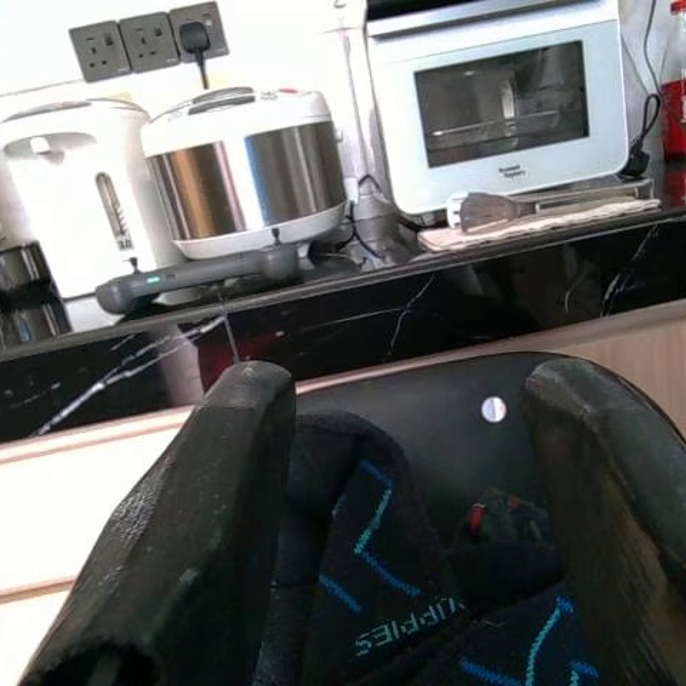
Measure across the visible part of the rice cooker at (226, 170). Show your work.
Physical size: about 21.8 cm
Opposite edges: (157, 183), (339, 151)
Size in the image = sqrt((339 - 157)^2 + (183 - 151)^2) = 185 px
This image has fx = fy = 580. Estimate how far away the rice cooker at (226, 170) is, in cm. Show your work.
Depth = focal length * physical size / size in the image = 580 * 21.8 / 185 = 68.3 cm
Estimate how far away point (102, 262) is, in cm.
75.6
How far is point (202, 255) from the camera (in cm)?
67.1
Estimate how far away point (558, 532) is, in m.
0.087
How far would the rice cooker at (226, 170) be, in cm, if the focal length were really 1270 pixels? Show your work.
Depth = focal length * physical size / size in the image = 1270 * 21.8 / 185 = 149.7 cm
